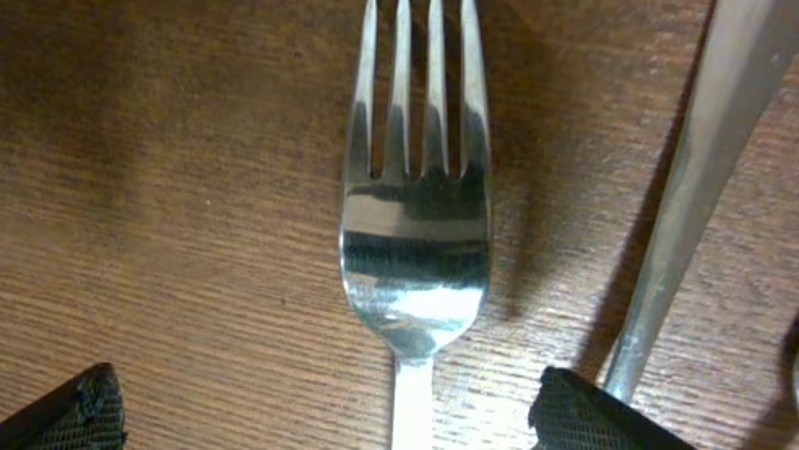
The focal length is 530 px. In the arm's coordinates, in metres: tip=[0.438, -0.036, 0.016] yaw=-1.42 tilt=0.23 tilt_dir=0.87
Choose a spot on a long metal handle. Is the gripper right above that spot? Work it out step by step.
Long metal handle: pixel (699, 168)
Where the gripper would land: (344, 327)
Error right in the picture ≈ 0.066 m
Error up in the picture ≈ 0.039 m
Picture right, in the arm's axes = (cos(yaw), sin(yaw)) = (cos(-1.42), sin(-1.42)) = (0.150, -0.989)
Picture up, in the arm's axes = (-sin(yaw), cos(yaw)) = (0.989, 0.150)
Move = error right * picture right + error up * picture up = 0.066 * (0.150, -0.989) + 0.039 * (0.989, 0.150) = (0.048, -0.059) m
Target = tip + move = (0.438, -0.036) + (0.048, -0.059) = (0.486, -0.095) m
Length of the move = sqrt(0.048^2 + (-0.059)^2) = 0.076 m
Lined up (within 0.02 m)? 0.076 >= 0.02, so no
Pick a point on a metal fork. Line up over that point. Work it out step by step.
Metal fork: pixel (418, 260)
Where the gripper would land: (344, 327)
Error right in the picture ≈ 0.015 m
Error up in the picture ≈ 0.024 m
Picture right, in the arm's axes = (cos(yaw), sin(yaw)) = (cos(-1.42), sin(-1.42)) = (0.150, -0.989)
Picture up, in the arm's axes = (-sin(yaw), cos(yaw)) = (0.989, 0.150)
Move = error right * picture right + error up * picture up = 0.015 * (0.150, -0.989) + 0.024 * (0.989, 0.150) = (0.026, -0.011) m
Target = tip + move = (0.438, -0.036) + (0.026, -0.011) = (0.464, -0.047) m
Length of the move = sqrt(0.026^2 + (-0.011)^2) = 0.028 m
Lined up before the move (within 0.02 m)? 0.028 >= 0.02, so no
